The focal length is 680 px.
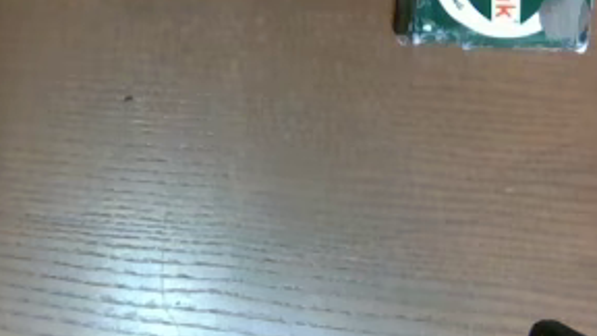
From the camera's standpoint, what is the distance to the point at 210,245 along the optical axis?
0.275m

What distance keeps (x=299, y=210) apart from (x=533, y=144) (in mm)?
95

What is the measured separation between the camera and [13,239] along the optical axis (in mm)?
266

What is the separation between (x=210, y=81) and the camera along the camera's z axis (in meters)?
0.264

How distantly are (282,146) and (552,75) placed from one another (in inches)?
4.23

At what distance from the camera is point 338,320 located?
0.936 ft

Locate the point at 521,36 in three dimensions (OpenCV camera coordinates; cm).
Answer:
(7.6, -4.7, 24.8)

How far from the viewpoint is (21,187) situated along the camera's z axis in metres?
0.263

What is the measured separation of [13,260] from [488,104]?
0.201 meters

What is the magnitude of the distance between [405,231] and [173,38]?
120 mm

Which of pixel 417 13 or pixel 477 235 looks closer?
pixel 417 13

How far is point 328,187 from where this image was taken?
0.276 meters

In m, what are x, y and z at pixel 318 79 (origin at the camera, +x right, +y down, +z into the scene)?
(0.007, -0.035, 0.268)

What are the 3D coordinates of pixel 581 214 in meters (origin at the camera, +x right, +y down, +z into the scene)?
(0.109, 0.018, 0.288)

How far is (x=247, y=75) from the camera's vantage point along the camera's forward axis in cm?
26.5

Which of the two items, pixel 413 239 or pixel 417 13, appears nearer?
pixel 417 13

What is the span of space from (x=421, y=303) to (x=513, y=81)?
0.312ft

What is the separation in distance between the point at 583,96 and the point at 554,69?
0.016 m

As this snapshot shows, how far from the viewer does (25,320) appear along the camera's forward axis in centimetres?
27.2

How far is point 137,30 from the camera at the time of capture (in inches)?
10.15
